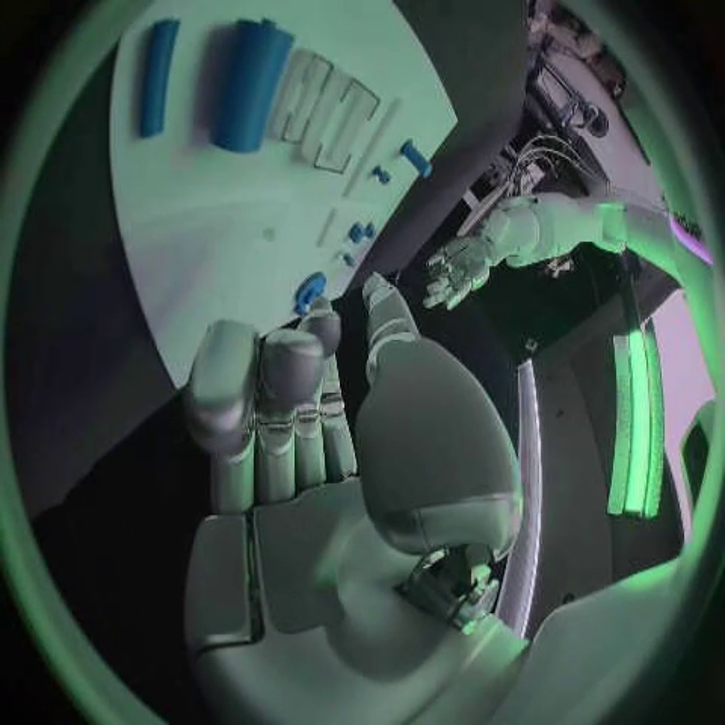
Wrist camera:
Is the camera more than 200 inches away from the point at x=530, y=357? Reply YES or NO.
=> NO
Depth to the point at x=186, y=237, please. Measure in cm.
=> Approximately 11.3 centimetres
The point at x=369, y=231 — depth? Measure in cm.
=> Approximately 30.3 centimetres
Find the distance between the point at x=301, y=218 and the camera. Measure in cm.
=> Approximately 19.9 centimetres
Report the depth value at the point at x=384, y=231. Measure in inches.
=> Approximately 15.3 inches
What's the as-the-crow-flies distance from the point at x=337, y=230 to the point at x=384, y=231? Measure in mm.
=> Approximately 161 millimetres
